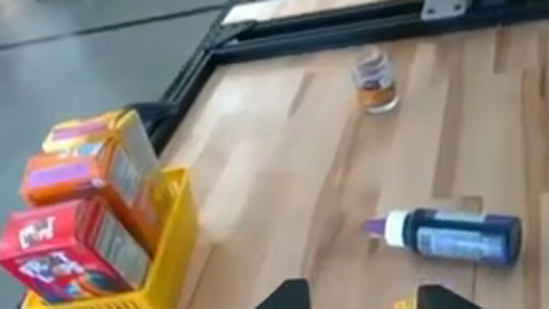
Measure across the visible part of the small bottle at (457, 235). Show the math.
Real size ≈ 11.9 cm
Endpoints: (363, 225), (520, 242)
Apparent size = √((520 - 363)² + (242 - 225)²) = 158 px
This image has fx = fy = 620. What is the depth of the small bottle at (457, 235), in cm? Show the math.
Depth = focal length · real size / apparent size = 620 · 11.9 / 158 = 46.7 cm
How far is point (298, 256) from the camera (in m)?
0.52
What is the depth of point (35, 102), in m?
3.04
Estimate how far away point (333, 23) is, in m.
0.80
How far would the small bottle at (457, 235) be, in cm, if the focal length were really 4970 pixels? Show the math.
Depth = focal length · real size / apparent size = 4970 · 11.9 / 158 = 374.3 cm
